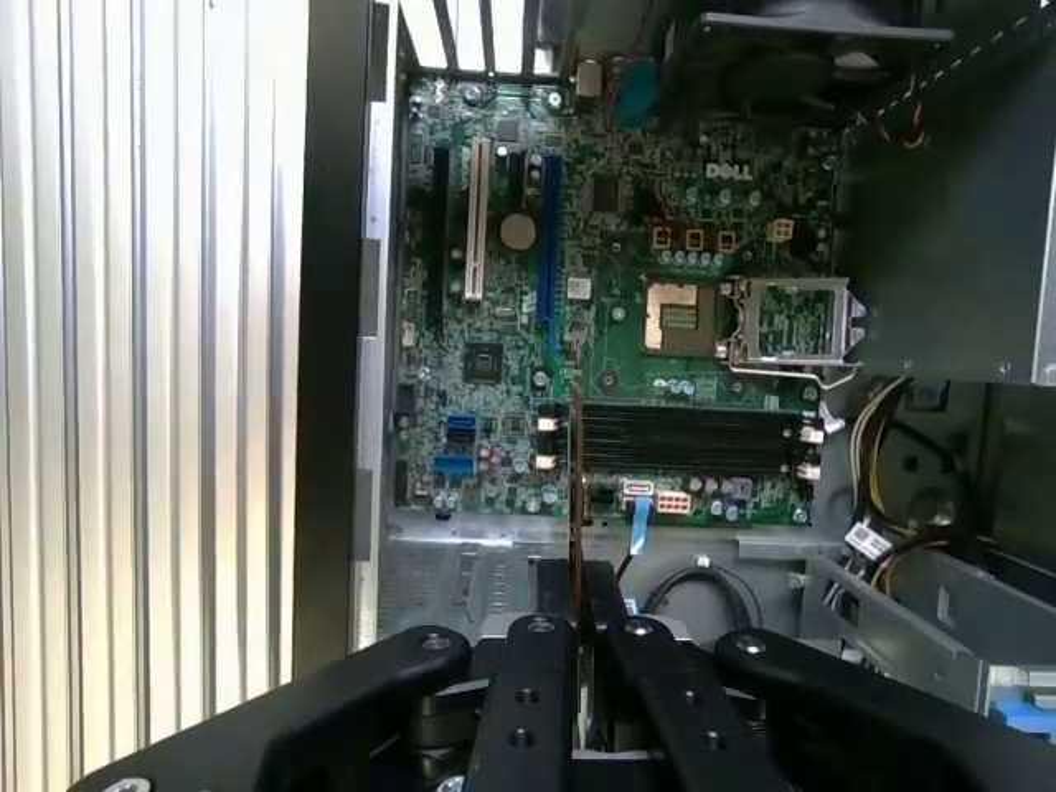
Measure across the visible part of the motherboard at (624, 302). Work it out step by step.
True size ≈ 22.1 cm
Opposite edges: (613, 518), (634, 131)
Size in pixels = √((634 − 613)² + (518 − 131)²) = 388 px
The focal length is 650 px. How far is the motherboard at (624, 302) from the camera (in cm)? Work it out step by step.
Depth = focal length × true size / size in pixels = 650 × 22.1 / 388 = 37.0 cm
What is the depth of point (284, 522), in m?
0.39
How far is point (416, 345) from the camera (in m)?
0.37
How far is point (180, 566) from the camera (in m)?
0.39
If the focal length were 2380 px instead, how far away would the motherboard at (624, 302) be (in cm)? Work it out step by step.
Depth = focal length × true size / size in pixels = 2380 × 22.1 / 388 = 135.6 cm
